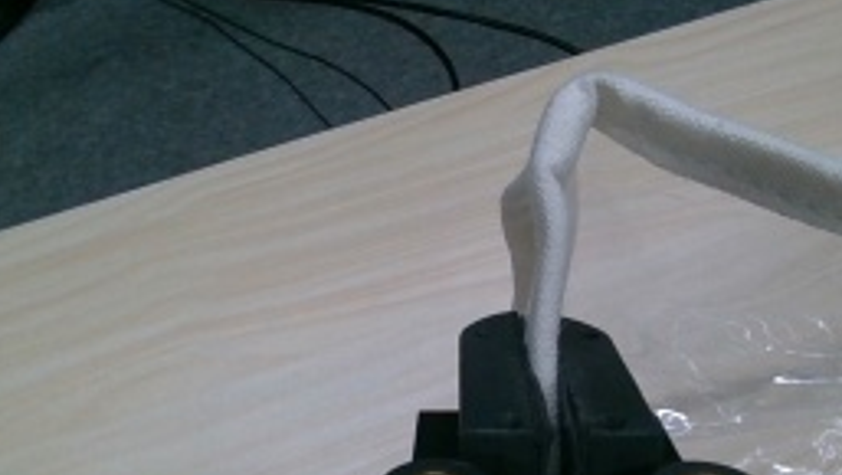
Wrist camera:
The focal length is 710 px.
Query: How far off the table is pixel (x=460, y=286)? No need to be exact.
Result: 0 mm.
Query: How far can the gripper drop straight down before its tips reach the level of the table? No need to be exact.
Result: 169 mm.
